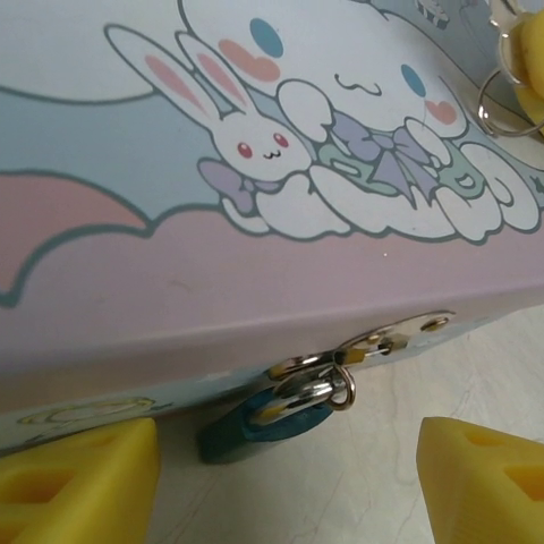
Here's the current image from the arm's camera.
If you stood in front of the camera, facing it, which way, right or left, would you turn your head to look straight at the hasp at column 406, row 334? left
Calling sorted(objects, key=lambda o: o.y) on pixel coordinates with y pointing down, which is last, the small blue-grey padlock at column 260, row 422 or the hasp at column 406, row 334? the small blue-grey padlock
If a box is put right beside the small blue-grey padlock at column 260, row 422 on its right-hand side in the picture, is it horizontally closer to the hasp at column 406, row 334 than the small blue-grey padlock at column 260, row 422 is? yes
